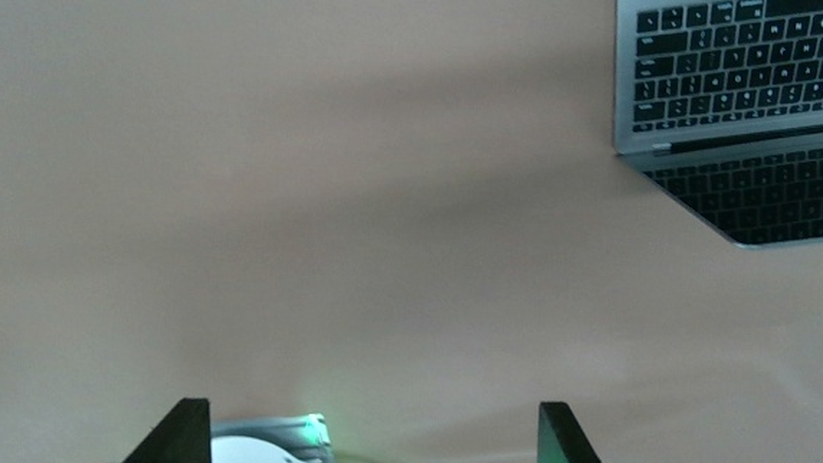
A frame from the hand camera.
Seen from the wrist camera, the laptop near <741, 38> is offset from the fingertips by 0.272m to the right.
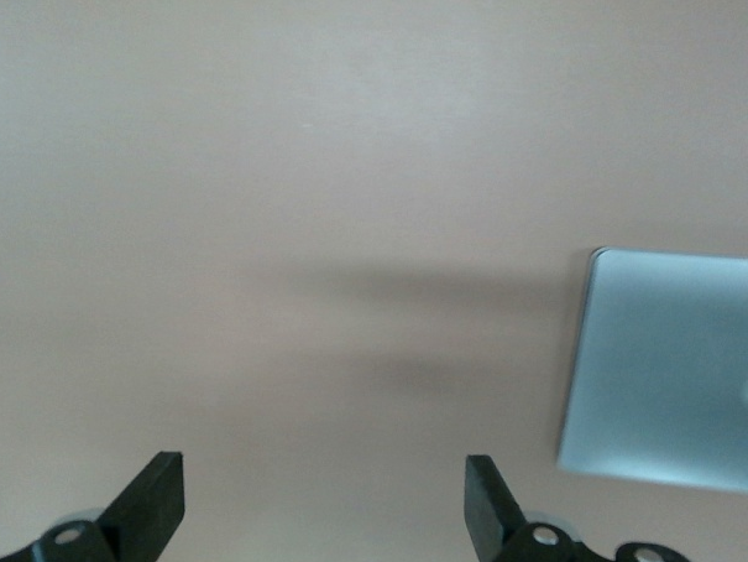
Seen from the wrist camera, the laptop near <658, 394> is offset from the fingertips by 0.274m to the right.
